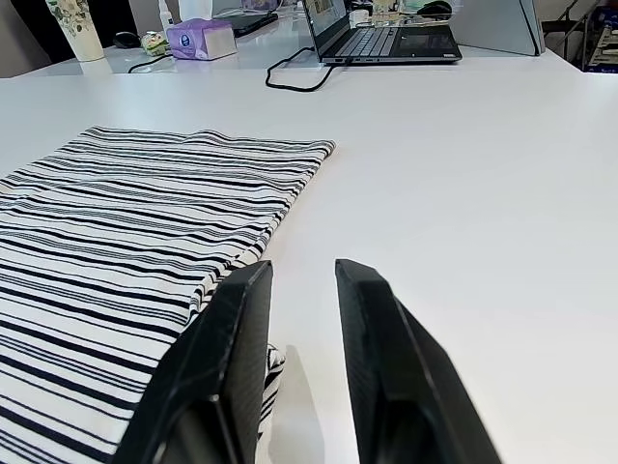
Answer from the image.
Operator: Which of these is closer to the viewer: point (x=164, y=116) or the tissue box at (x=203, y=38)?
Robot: point (x=164, y=116)
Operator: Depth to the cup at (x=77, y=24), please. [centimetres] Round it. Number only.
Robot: 68
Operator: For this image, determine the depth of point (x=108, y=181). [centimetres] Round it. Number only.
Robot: 29
